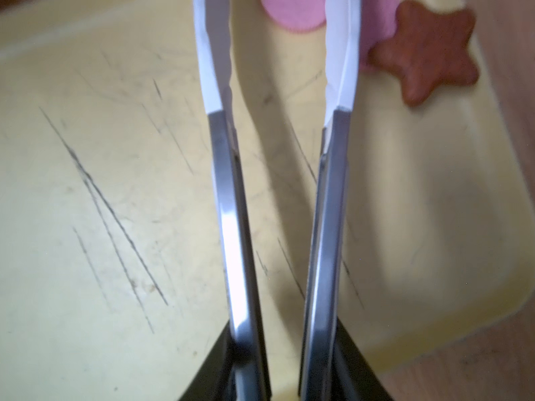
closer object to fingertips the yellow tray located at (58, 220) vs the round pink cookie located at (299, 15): the yellow tray
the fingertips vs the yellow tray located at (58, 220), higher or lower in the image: lower
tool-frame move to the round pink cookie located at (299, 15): right by 0.010 meters, then up by 0.116 meters, then forward by 0.085 meters
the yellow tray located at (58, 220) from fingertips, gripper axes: left by 0.115 meters, then up by 0.026 meters, then forward by 0.036 meters
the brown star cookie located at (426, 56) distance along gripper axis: 0.070 meters
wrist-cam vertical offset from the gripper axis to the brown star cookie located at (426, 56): up by 0.097 meters
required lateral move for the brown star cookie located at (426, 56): right
